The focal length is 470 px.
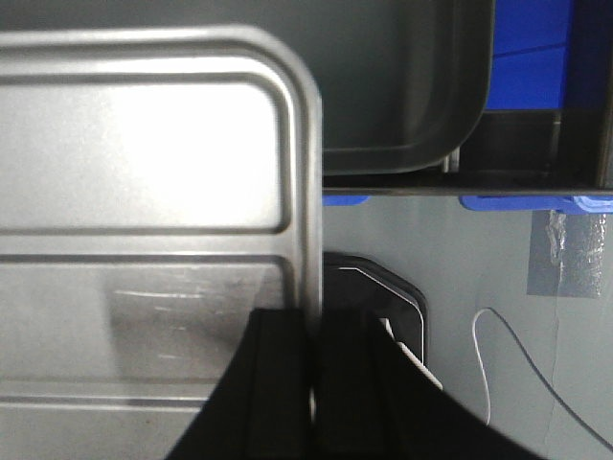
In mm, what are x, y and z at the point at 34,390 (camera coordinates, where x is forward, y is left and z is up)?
(142, 80, -52)

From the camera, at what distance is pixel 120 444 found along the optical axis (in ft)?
0.47

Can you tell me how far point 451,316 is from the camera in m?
1.08

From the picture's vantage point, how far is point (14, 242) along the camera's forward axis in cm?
13.0

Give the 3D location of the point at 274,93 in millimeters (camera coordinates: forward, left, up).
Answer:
(113, 7, 29)

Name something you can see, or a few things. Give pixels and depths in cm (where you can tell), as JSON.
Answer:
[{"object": "tray floor", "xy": [145, 152], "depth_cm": 12.0}, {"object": "thin white cable", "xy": [482, 362]}]

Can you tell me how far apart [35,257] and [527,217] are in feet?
3.40

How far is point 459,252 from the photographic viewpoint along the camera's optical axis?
102.5 cm

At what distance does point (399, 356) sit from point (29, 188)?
0.335 feet

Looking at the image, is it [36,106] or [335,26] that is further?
[335,26]

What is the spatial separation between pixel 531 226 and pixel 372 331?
1.01 meters

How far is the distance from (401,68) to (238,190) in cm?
12.8

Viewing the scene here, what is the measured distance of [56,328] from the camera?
13.6cm

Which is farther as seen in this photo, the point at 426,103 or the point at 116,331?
the point at 426,103

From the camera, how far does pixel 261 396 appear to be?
0.08m

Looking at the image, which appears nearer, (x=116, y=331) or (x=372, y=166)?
(x=116, y=331)

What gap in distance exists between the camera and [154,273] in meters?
0.13

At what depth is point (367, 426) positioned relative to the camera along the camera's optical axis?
77mm
